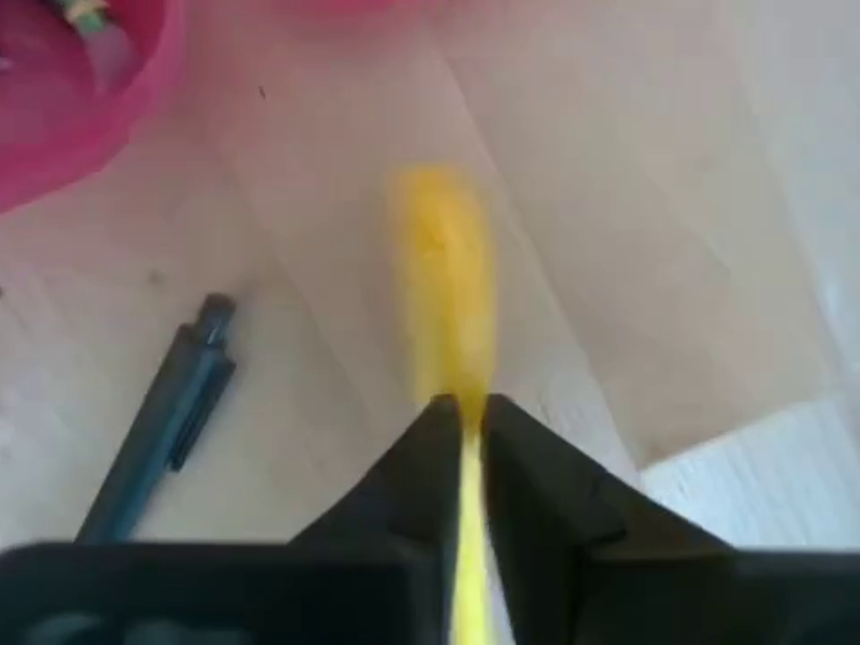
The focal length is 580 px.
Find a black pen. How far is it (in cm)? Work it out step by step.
Position in the image: (167, 430)
Edges: (138, 413), (196, 441)
Span in pixels = √((196 − 138)² + (441 − 413)²) = 64 px
Actual span ≈ 1.4 cm
Depth = focal length × actual span / span in pixels = 580 × 1.4 / 64 = 12.7 cm
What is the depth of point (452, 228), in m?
0.115
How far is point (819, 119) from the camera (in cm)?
10.8
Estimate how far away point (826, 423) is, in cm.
12.2
